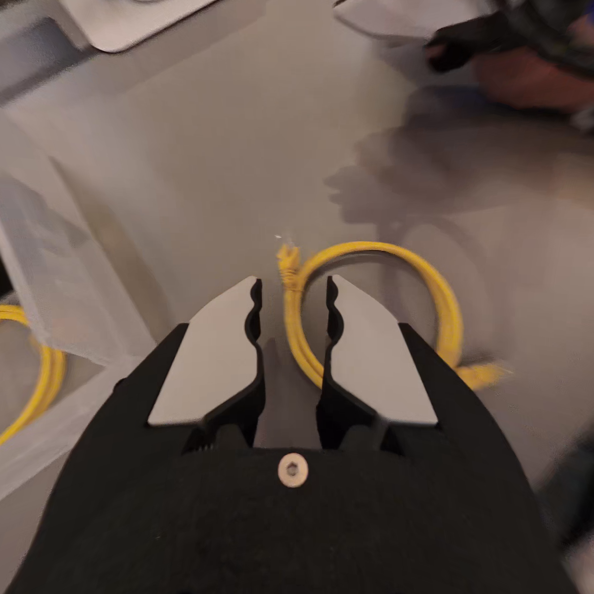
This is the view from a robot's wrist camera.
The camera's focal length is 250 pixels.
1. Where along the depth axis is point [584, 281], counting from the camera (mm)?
roughly 185 mm
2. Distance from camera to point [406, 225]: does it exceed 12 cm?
yes
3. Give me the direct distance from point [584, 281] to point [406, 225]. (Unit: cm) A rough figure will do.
roughly 13 cm
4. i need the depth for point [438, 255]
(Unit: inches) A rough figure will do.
roughly 8 in
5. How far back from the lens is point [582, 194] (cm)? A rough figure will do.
roughly 21 cm
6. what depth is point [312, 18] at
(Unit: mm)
roughly 291 mm
